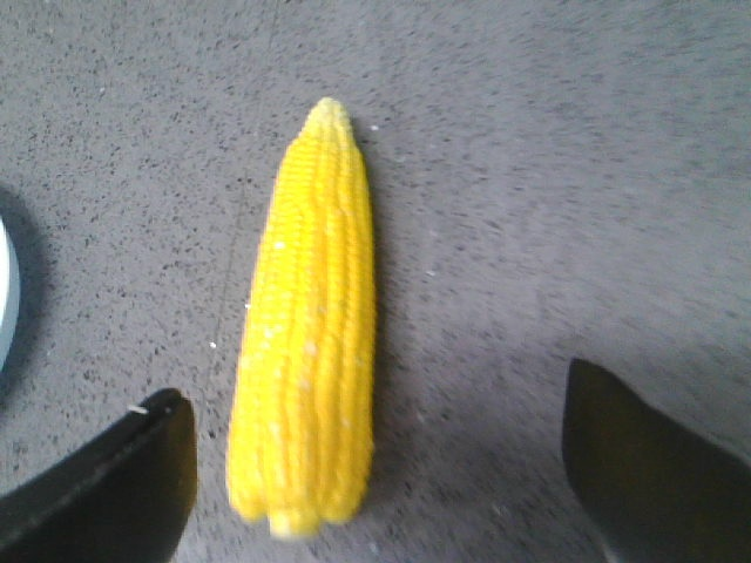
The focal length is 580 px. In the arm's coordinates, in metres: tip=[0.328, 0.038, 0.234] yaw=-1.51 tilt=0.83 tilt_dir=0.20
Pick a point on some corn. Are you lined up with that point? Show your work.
Corn: pixel (300, 434)
Where the gripper would land, going straight down: (433, 487)
Gap right in the image ≈ -0.039 m
Gap up in the image ≈ 0.012 m
Image right, in the arm's axes = (cos(yaw), sin(yaw)) = (cos(-1.51), sin(-1.51)) = (0.061, -0.998)
Image up, in the arm's axes = (-sin(yaw), cos(yaw)) = (0.998, 0.061)
Move = gap right × image right + gap up × image up = -0.039 × (0.061, -0.998) + 0.012 × (0.998, 0.061) = (0.010, 0.040) m
Goal = tip + move = (0.328, 0.038) + (0.010, 0.040) = (0.338, 0.078) m
Distance to move = √(0.010² + 0.040²) = 0.041 m
Lined up (within 0.02 m)? 0.041 ≥ 0.02, so no
